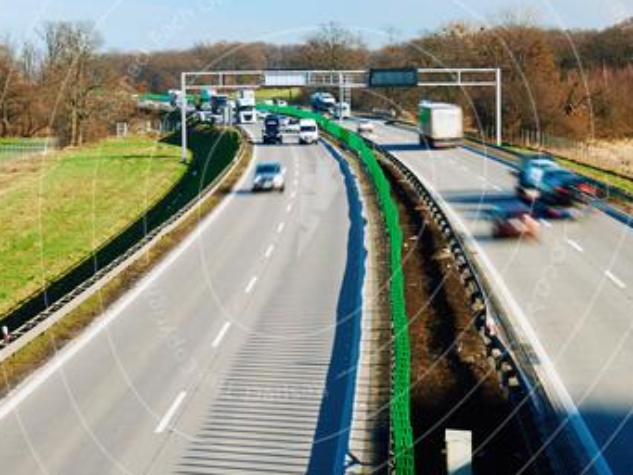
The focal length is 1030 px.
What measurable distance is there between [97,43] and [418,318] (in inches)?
1595

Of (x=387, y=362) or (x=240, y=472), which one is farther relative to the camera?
(x=387, y=362)

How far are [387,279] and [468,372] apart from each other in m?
10.9

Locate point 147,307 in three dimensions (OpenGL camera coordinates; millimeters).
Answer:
(-5043, -2082, -30712)

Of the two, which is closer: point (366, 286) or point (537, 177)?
point (366, 286)

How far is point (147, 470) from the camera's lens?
18.0 metres

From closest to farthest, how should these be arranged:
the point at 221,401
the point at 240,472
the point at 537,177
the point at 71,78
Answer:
the point at 240,472
the point at 221,401
the point at 537,177
the point at 71,78

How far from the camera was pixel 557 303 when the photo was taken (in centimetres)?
2856

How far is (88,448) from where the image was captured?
19.2m

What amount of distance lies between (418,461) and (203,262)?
67.8 feet

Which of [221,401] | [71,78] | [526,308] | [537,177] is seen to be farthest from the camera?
[71,78]

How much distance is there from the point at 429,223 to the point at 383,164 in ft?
78.7

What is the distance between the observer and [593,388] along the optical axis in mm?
20875

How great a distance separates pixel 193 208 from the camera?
48.3 meters

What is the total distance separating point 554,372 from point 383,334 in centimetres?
560

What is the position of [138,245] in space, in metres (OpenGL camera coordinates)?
(-6.79, -0.32, -39.24)

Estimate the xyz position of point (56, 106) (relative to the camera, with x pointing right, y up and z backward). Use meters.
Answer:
(-18.29, 9.19, -72.66)

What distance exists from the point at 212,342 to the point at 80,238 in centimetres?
2034

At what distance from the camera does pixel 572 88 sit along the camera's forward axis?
238ft

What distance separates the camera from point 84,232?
46.7 m

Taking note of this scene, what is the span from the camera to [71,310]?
1173 inches

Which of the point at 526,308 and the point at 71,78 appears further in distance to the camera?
the point at 71,78

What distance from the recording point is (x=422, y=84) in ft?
248
